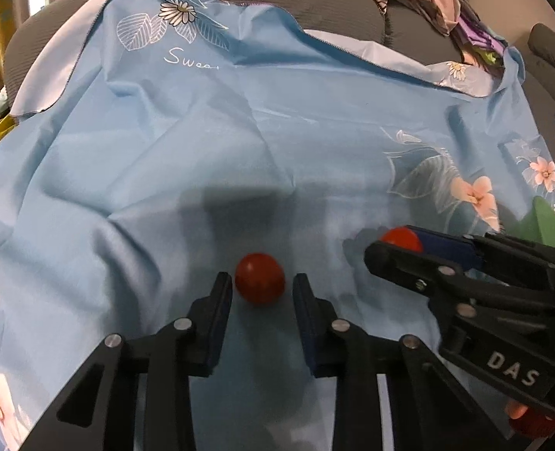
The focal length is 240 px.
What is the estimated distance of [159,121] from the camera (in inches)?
7.08

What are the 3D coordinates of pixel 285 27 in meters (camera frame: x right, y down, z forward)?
(0.016, -0.292, 0.261)

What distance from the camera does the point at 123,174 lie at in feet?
0.46

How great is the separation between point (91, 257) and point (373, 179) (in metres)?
0.18

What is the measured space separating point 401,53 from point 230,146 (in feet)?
1.53

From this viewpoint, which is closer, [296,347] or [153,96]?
[296,347]

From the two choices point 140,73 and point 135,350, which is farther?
point 140,73

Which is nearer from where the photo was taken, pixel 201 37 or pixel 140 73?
pixel 140 73

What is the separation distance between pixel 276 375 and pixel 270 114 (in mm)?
216

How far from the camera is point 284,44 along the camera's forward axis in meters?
0.28

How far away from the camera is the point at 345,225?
6.28 inches

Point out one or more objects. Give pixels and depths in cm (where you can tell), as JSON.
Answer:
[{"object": "grey sofa", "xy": [304, 2]}, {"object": "light blue flowered cloth", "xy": [226, 142], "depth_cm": 15.1}]

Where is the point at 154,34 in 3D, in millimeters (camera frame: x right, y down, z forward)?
(-170, -269, 217)

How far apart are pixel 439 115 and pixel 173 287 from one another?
459mm

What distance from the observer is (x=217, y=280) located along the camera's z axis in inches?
4.22

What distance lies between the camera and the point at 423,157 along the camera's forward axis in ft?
0.59

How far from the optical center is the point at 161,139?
0.15 metres

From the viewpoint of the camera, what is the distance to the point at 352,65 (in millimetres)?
341
